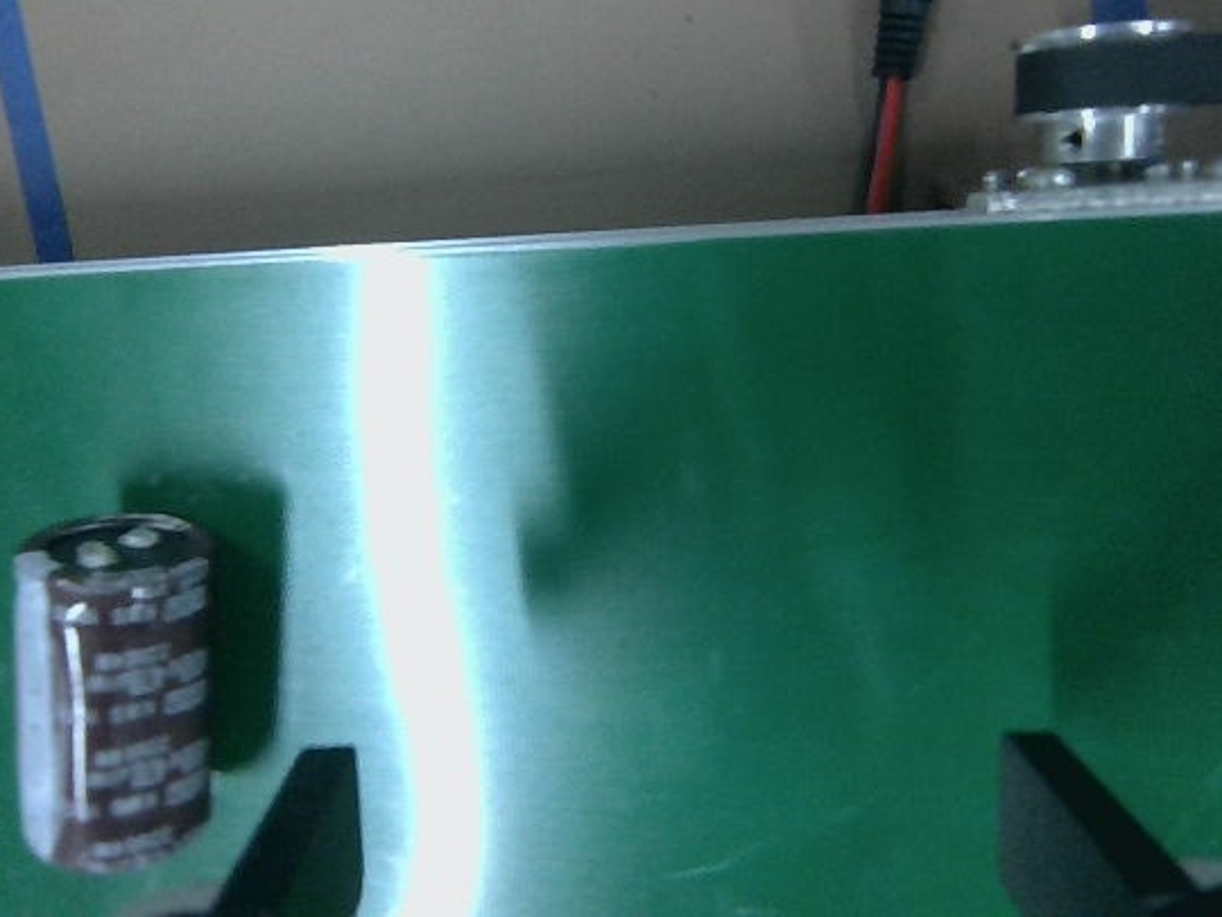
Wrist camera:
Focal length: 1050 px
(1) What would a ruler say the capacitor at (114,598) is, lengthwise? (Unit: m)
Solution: roughly 0.059 m
